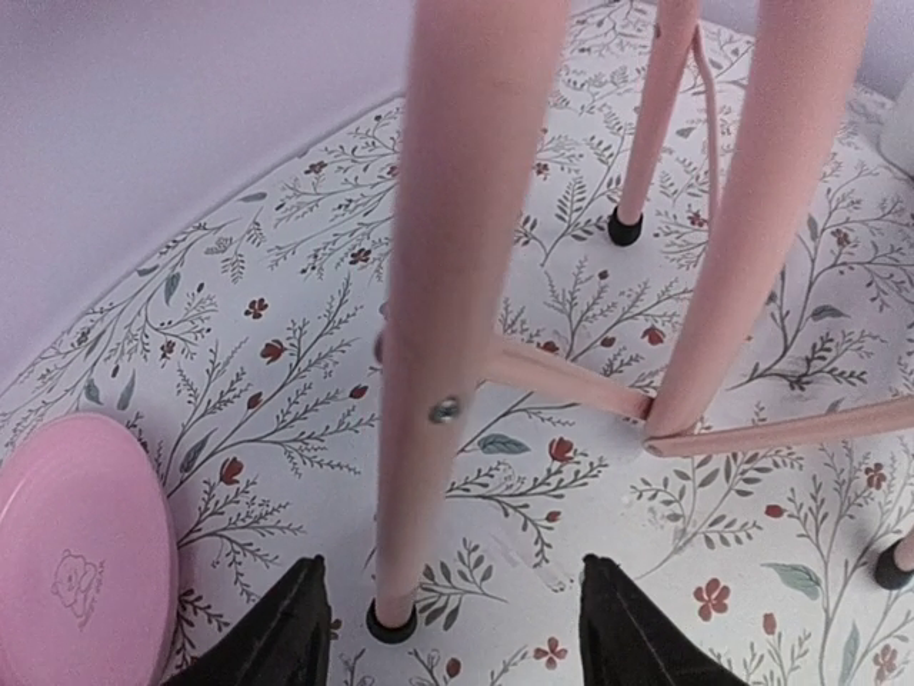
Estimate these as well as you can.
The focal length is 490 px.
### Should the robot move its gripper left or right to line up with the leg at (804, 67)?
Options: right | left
right

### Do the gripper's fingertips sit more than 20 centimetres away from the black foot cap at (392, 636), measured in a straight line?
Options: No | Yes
No

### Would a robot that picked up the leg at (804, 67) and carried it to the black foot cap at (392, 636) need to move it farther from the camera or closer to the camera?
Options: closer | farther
farther

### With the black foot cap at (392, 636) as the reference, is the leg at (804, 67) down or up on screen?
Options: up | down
up

